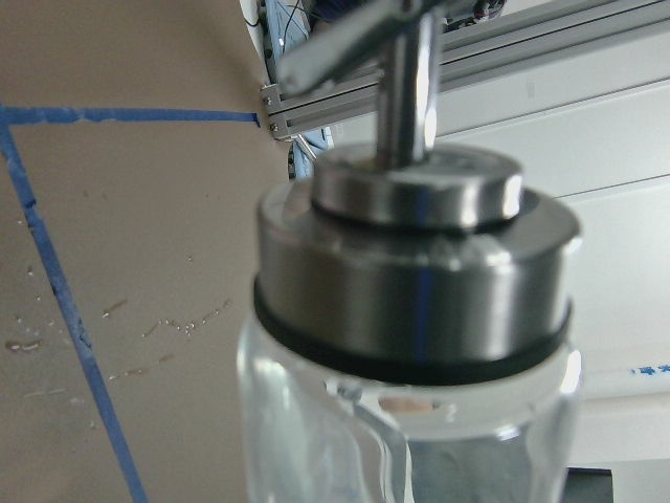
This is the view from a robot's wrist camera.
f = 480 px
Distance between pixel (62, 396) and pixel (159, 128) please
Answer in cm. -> 22.0cm
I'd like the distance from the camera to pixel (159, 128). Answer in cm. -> 39.1cm
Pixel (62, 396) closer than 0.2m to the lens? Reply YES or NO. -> NO
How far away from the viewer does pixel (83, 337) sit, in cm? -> 28.1cm
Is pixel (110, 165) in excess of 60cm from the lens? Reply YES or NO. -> NO
